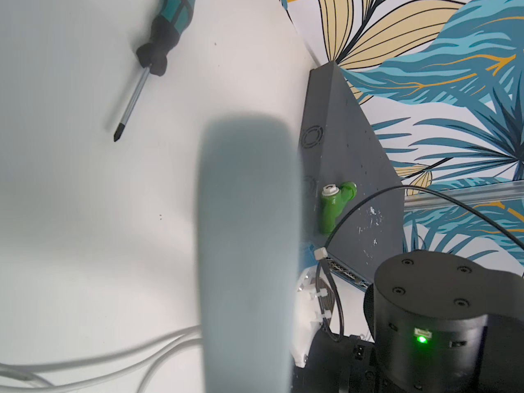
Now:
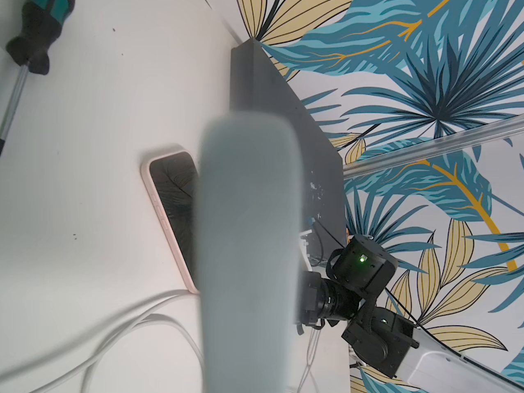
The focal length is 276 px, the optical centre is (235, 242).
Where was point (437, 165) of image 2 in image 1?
[514, 209]
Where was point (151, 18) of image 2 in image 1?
[246, 36]
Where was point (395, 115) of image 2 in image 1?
[470, 151]
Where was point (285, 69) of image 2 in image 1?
[359, 94]
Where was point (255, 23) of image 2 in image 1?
[335, 48]
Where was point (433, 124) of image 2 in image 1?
[515, 164]
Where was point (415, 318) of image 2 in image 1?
hidden
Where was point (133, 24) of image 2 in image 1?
[231, 40]
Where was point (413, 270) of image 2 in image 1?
hidden
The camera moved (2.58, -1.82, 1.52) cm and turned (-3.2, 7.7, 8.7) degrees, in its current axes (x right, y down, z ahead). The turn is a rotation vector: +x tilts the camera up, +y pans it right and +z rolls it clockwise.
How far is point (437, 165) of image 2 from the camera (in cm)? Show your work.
Match in image 1: (514, 209)
Lens distortion: small
With the camera's turn undone = (514, 209) rotated by (3.2, -7.7, -8.7) degrees = (442, 163)
Disparity in x = 442 - 437 = 5 px, too small to triangulate
Depth ≈ 77.2 cm
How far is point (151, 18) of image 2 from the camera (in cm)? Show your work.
Match in image 1: (246, 36)
Lens distortion: small, but non-square pixels can throw off triangulation
Depth ≈ 31.7 cm
